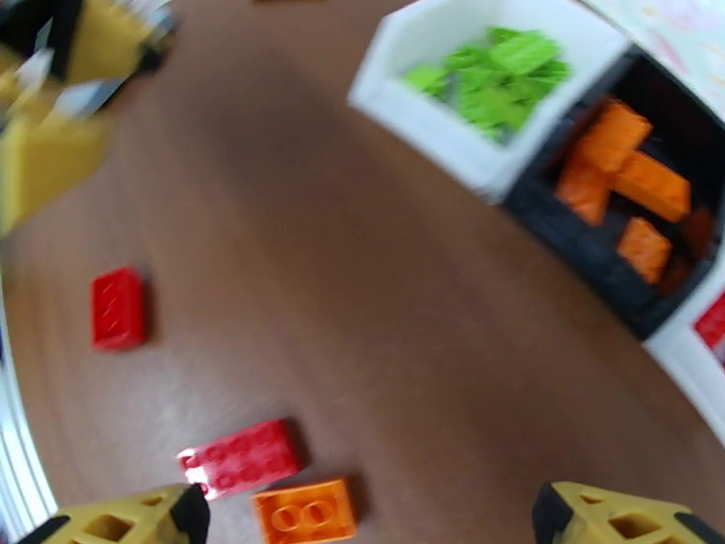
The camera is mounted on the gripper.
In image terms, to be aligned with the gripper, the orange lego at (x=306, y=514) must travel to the right.
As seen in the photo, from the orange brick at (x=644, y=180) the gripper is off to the left.
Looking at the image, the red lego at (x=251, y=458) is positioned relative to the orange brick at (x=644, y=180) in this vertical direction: down.
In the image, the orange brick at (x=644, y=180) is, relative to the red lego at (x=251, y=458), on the right.
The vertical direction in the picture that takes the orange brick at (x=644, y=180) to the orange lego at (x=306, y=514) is down.
